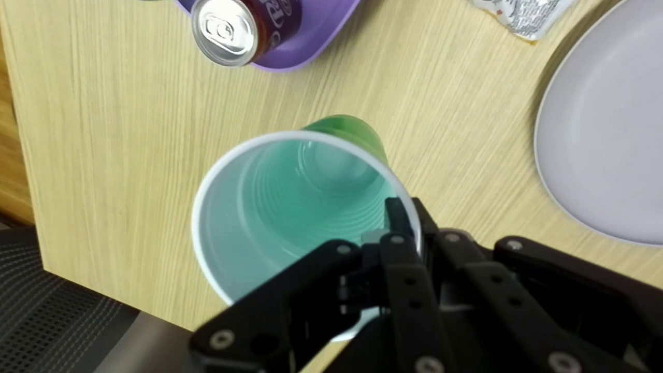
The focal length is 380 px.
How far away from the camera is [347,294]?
122 millimetres

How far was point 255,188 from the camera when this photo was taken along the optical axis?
19.6 centimetres

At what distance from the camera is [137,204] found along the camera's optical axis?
55.5 cm

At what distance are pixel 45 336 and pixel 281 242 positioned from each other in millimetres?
1523

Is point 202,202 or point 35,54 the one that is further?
point 35,54

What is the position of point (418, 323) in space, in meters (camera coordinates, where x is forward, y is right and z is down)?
(0.082, 0.018, 0.029)

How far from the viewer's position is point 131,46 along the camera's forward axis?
0.432 meters

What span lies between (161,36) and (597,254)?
53.0 cm

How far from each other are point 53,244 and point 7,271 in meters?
0.864

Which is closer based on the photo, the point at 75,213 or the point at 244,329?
the point at 244,329

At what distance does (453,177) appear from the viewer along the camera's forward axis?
1.343 feet

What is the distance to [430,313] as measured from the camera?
3.38 inches

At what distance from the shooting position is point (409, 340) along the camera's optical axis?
76mm

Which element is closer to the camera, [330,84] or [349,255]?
[349,255]

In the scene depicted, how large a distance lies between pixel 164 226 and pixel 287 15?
0.382 m

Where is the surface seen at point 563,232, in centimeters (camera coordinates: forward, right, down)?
(40.6, 24.5, 4.9)

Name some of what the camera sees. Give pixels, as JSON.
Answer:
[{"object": "green cup", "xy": [342, 129]}]

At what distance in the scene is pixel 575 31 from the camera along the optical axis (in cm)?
32.0
